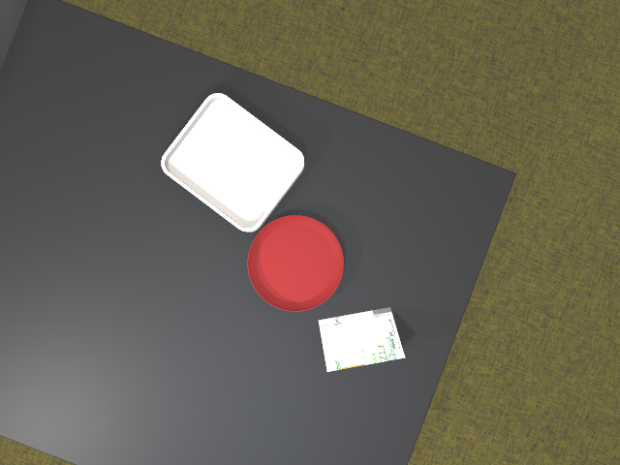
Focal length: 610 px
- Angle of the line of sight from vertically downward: 2°
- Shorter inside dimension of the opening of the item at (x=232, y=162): 16 centimetres
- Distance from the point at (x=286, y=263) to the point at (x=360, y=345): 19 centimetres
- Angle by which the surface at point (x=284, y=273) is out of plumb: 90°
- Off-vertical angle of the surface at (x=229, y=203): 90°
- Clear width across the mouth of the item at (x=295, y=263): 16 centimetres
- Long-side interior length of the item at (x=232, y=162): 19 centimetres
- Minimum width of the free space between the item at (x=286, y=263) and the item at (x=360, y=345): 3 centimetres
